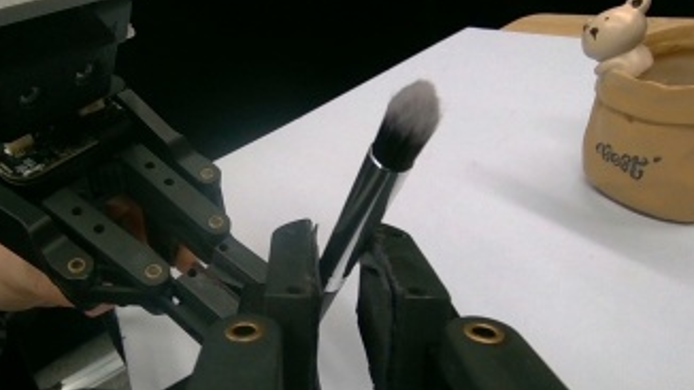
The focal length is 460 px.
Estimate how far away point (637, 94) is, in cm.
21.9
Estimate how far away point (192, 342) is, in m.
0.298
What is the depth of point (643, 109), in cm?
21.9
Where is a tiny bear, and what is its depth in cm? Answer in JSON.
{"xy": [612, 35], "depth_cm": 22.2}
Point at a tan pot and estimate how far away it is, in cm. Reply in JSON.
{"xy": [665, 139], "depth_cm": 21.8}
